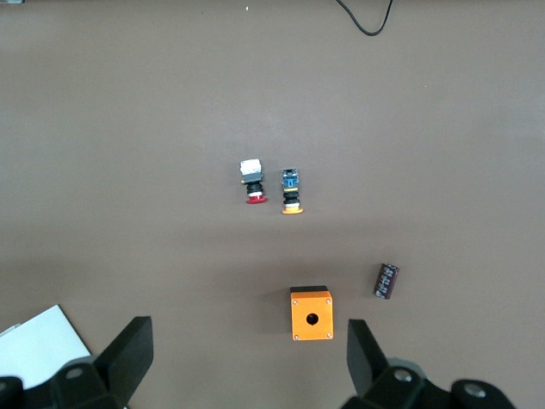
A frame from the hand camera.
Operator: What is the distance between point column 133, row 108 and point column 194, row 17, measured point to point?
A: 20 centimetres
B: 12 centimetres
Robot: A
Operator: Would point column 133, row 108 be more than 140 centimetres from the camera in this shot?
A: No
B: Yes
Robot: A
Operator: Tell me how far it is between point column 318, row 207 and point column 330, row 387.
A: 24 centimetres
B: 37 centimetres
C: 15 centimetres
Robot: B
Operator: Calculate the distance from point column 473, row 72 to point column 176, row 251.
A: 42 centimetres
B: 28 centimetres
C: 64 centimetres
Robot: C
